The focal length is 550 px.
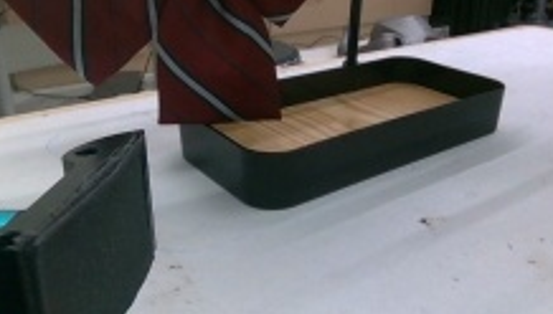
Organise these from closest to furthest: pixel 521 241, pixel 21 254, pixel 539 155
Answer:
pixel 21 254 < pixel 521 241 < pixel 539 155

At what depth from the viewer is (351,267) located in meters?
0.225

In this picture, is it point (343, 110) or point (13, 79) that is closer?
point (343, 110)

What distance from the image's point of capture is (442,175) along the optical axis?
298 millimetres

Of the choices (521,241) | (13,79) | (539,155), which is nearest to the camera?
(521,241)

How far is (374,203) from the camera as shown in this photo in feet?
0.893

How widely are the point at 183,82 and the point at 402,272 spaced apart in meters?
0.138

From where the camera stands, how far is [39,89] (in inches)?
98.07

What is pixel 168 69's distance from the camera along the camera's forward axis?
0.274 metres

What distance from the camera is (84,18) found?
266 mm

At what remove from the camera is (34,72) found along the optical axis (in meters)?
2.663

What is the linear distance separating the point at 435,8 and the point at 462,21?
5.235 ft

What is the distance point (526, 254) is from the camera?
0.754ft

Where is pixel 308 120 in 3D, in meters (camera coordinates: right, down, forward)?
(0.021, -0.024, 0.349)

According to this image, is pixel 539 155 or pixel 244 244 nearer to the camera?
pixel 244 244

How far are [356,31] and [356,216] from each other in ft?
0.557

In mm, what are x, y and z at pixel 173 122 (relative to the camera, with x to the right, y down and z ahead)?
(-52, -18, 285)

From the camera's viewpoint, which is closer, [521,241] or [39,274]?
[39,274]

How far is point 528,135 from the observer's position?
35.1 cm

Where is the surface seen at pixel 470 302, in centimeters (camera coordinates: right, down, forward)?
(7.3, 5.4, 20.3)

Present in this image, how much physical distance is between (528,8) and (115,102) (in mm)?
3459
